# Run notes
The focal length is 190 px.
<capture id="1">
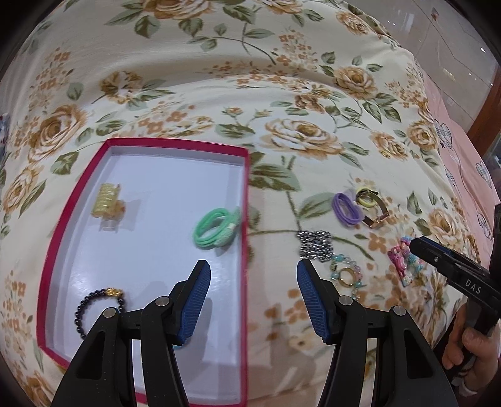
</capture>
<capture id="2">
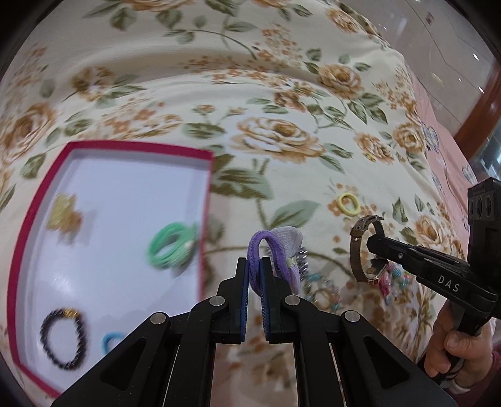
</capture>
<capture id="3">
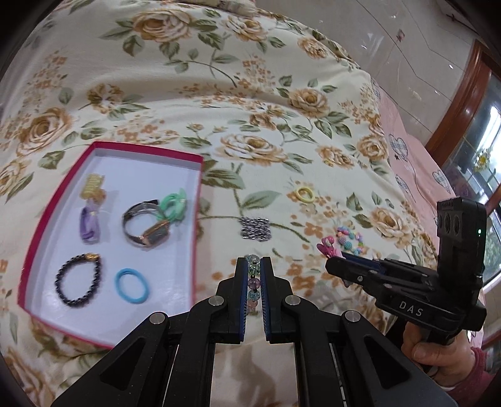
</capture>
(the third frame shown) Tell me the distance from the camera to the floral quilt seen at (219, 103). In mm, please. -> 483 mm
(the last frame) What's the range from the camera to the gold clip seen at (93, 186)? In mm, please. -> 187 mm
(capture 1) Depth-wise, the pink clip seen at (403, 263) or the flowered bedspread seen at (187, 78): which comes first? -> the pink clip
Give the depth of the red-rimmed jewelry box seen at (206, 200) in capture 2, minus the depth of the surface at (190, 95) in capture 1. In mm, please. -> -138 mm
